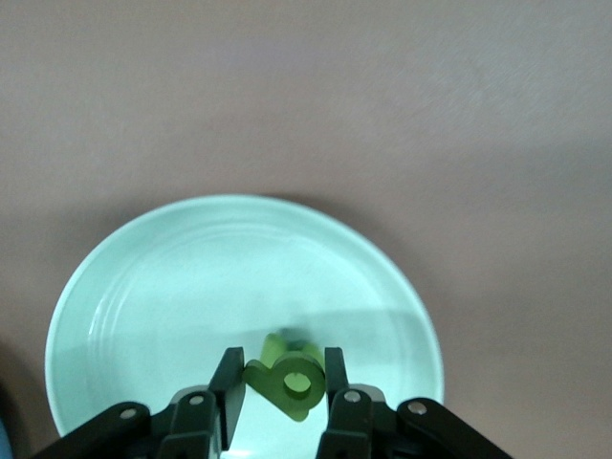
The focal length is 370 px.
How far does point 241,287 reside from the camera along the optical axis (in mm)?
196

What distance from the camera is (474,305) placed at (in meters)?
0.20

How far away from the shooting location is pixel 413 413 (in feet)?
0.34

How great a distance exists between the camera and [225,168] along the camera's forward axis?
19.1 centimetres

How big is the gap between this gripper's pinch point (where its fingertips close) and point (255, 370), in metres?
0.02

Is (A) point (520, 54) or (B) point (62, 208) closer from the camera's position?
(A) point (520, 54)

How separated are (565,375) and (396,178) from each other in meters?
0.15

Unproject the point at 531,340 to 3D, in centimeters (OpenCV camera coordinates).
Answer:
(12.4, 6.1, 20.3)

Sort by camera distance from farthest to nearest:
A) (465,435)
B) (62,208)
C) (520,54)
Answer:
1. (62,208)
2. (520,54)
3. (465,435)

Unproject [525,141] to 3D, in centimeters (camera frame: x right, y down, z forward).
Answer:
(10.8, -4.5, 18.3)

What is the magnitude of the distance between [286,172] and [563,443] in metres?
0.22

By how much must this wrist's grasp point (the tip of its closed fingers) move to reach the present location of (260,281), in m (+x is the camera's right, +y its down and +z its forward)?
(-0.014, -0.033, 0.031)

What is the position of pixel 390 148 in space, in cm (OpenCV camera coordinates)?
(4.2, -4.1, 18.6)

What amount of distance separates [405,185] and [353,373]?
0.10 m

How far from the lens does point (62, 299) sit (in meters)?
0.18

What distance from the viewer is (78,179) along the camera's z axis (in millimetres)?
196

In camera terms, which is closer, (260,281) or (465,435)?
(465,435)

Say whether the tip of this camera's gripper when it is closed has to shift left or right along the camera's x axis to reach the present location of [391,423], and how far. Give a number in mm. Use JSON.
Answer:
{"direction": "right", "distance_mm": 36}

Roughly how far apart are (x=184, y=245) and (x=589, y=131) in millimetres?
211

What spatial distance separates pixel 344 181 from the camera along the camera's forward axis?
0.624ft

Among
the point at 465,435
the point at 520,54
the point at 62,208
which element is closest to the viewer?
the point at 465,435

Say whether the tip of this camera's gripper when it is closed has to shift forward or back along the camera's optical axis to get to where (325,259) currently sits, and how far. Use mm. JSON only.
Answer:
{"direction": "forward", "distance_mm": 25}

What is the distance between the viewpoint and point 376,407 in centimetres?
11.6

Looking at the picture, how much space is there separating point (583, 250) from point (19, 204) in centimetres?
30.3

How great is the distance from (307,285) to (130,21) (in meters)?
0.16

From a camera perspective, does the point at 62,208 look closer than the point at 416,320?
No

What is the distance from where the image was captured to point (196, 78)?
184 mm
